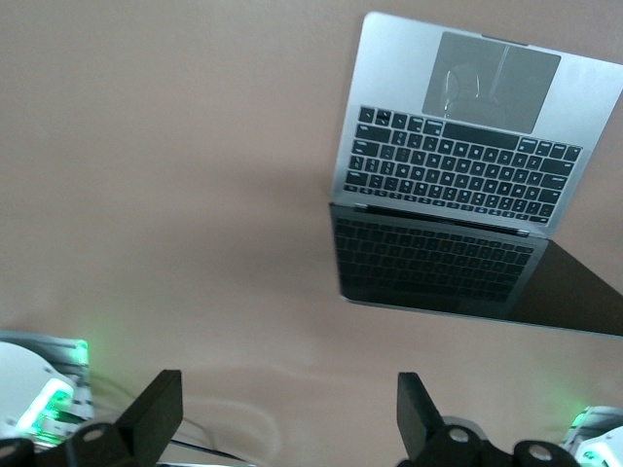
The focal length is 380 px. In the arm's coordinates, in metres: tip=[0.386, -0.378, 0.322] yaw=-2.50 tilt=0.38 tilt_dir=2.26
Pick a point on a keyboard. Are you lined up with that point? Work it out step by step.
Keyboard: pixel (407, 158)
Spot straight below the gripper: (300, 169)
Error right in the picture ≈ 0.128 m
Error up in the picture ≈ 0.012 m
Picture right, in the arm's axes = (cos(yaw), sin(yaw)) = (cos(-2.50), sin(-2.50)) = (-0.801, -0.598)
Picture up, in the arm's axes = (-sin(yaw), cos(yaw)) = (0.598, -0.801)
Move = error right × picture right + error up × picture up = 0.128 × (-0.801, -0.598) + 0.012 × (0.598, -0.801) = (-0.095, -0.086) m
New position = tip + move = (0.386, -0.378) + (-0.095, -0.086) = (0.291, -0.464) m
Distance to move = √((-0.095)² + (-0.086)²) = 0.128 m
Lined up (within 0.02 m)? 0.128 ≥ 0.02, so no
